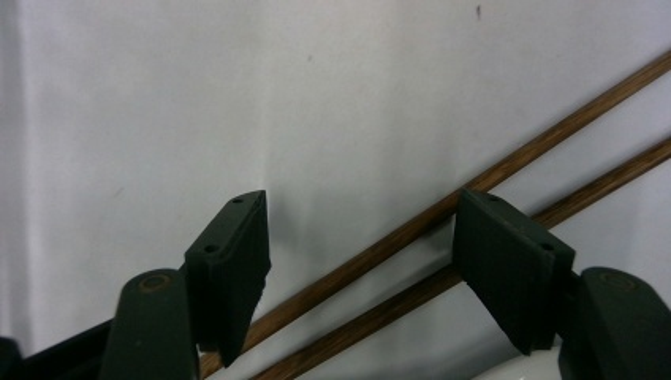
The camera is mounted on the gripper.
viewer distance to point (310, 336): 117 mm.
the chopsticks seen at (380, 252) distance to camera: 111 mm.
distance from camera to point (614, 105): 100 mm.
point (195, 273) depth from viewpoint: 65 mm.
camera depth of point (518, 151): 105 mm.
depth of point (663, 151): 102 mm.
